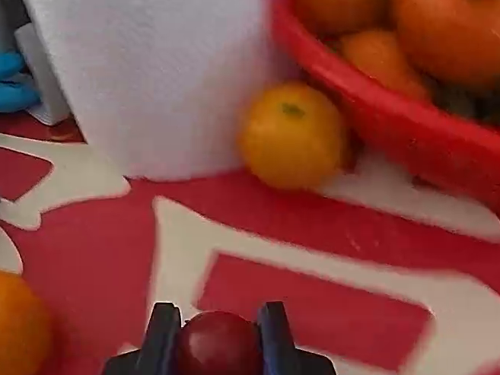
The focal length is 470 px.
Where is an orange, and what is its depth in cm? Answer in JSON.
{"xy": [292, 134], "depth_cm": 13.9}
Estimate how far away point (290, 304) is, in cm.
13.4
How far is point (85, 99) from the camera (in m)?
0.156
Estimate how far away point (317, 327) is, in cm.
12.9
